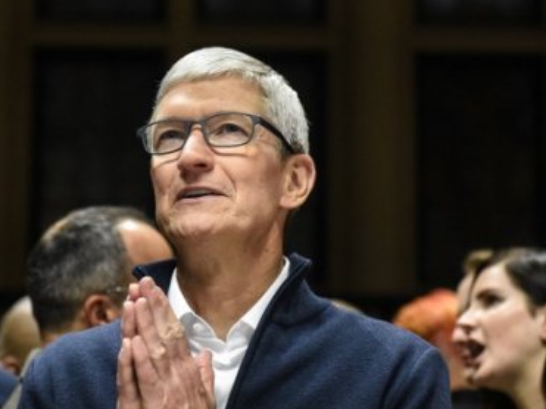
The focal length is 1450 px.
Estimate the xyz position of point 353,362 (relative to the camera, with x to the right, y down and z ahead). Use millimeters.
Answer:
(127, 249, 2293)

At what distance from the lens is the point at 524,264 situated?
3860 millimetres

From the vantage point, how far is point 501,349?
3766 mm

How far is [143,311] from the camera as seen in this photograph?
213cm

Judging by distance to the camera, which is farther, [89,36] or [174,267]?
[89,36]

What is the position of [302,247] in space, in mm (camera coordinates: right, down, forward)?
(174, 257, 8607)

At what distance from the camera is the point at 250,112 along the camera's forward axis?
2.37 meters

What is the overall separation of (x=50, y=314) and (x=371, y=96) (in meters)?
5.18

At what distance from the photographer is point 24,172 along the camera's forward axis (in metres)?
8.39

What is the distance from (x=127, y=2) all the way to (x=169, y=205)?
6632 mm

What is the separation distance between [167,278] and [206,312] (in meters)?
0.11

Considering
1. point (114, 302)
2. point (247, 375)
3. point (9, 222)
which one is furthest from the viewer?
point (9, 222)

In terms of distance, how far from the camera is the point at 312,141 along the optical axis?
864 cm

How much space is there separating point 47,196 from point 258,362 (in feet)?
21.1

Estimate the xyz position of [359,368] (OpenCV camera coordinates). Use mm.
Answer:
(136, 257, 2283)

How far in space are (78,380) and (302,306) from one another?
383 mm

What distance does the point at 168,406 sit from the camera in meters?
2.10

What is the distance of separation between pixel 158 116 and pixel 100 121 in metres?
6.33

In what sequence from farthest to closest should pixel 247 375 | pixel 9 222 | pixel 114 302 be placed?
1. pixel 9 222
2. pixel 114 302
3. pixel 247 375

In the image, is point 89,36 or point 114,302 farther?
point 89,36

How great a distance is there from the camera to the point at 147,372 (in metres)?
2.11

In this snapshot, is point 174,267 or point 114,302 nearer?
point 174,267

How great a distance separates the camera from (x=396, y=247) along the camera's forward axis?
330 inches
